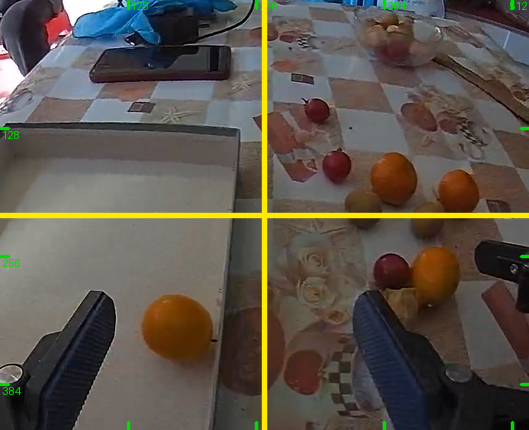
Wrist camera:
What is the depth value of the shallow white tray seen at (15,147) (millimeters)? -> 275
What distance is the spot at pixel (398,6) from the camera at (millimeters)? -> 1469
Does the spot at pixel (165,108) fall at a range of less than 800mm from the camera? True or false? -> true
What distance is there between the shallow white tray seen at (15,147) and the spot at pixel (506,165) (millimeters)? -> 467
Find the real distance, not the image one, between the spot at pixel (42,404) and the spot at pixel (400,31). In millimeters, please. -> 494
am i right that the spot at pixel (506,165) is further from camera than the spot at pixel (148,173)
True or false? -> true
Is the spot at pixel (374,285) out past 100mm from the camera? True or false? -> true
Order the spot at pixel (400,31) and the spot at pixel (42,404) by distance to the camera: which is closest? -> spot at pixel (42,404)
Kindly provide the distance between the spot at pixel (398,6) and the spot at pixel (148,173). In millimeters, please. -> 1656
